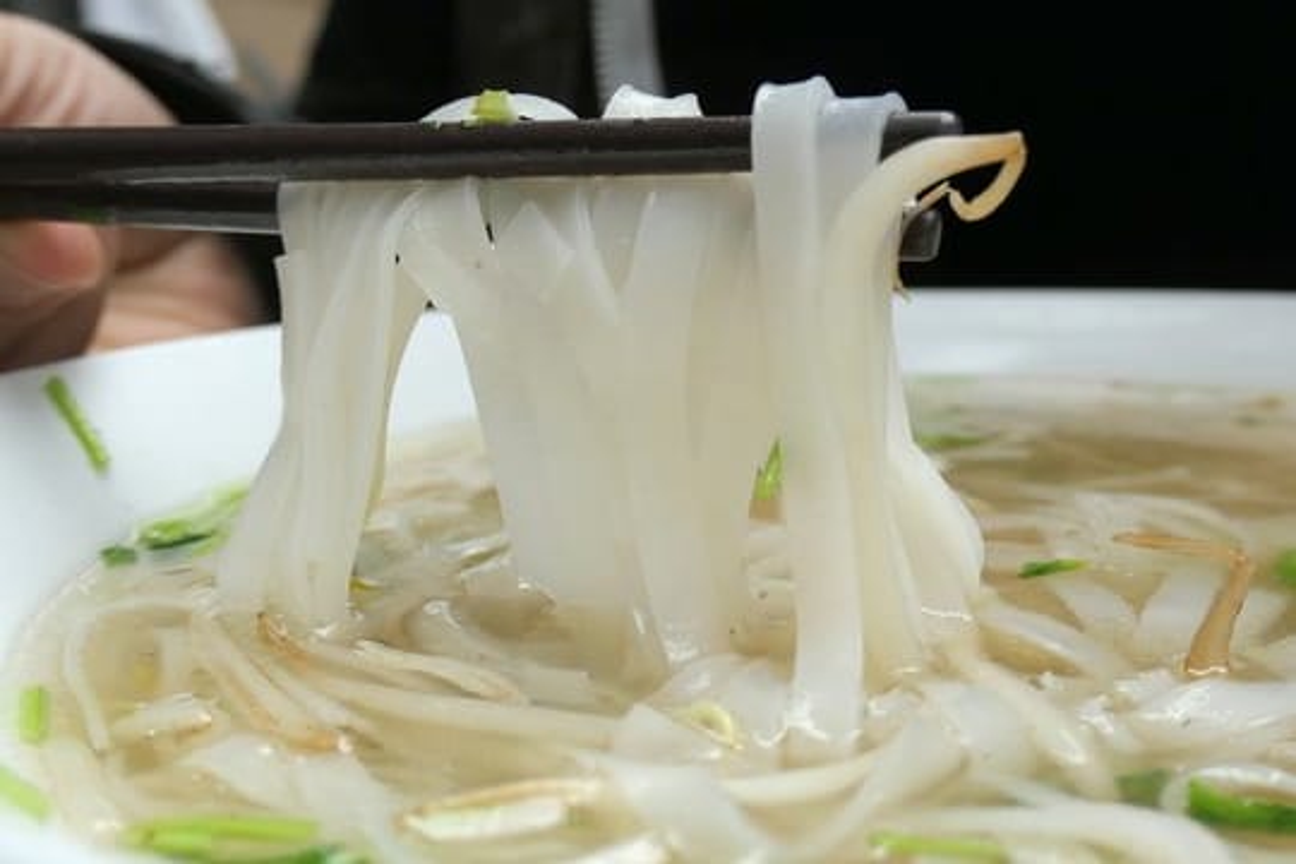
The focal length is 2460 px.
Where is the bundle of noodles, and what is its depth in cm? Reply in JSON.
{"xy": [644, 390], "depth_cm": 32.1}
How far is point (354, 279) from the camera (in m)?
0.332
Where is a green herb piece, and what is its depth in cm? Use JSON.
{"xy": [195, 524], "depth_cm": 38.6}
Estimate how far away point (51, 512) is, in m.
0.370
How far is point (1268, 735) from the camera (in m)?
0.301
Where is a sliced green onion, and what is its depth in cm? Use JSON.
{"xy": [217, 831], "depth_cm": 28.1}
